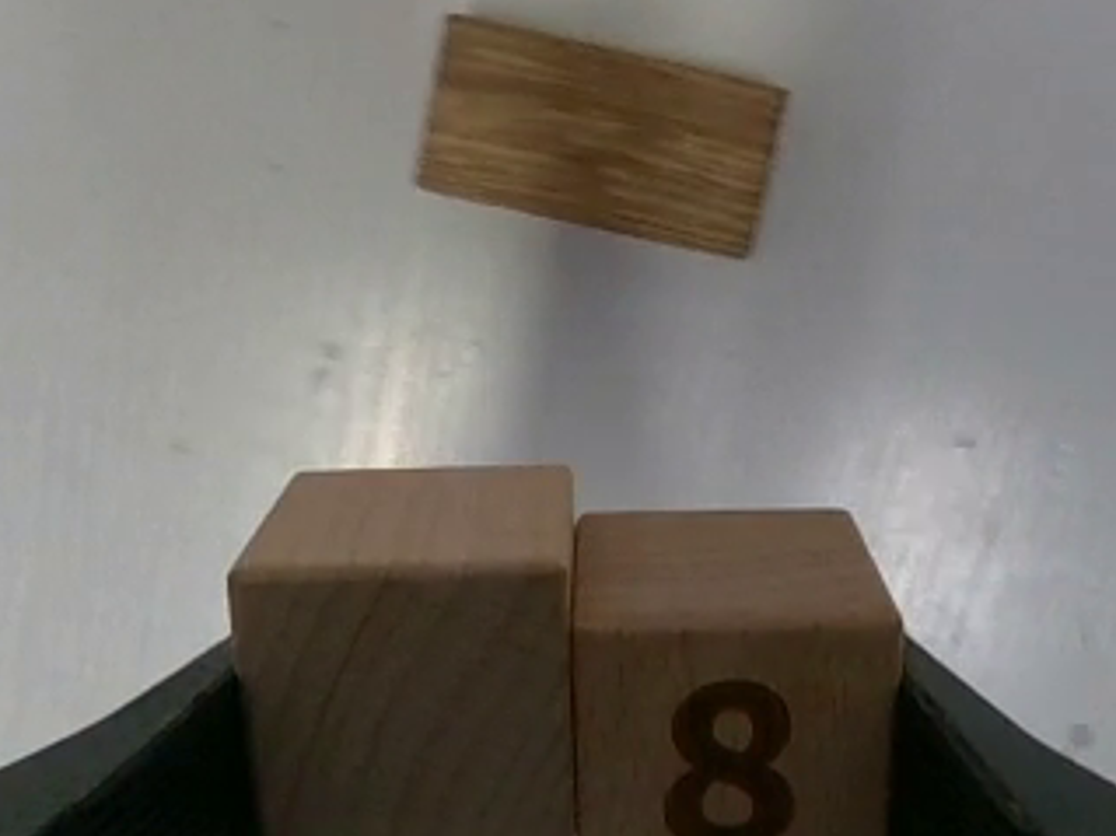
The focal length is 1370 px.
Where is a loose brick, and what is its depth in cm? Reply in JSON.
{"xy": [599, 131], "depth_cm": 23.4}
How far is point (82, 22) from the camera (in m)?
0.244
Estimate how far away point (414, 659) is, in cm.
12.3
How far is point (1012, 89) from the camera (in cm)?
24.6
